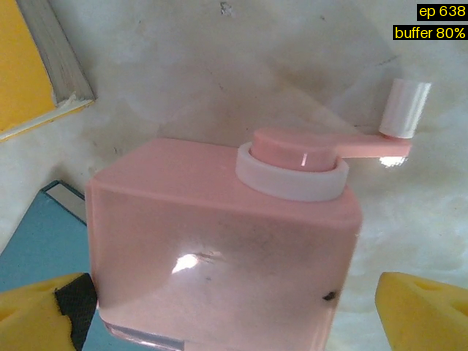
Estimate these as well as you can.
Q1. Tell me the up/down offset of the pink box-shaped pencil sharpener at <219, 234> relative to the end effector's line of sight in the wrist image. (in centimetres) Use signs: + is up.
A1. 2.5

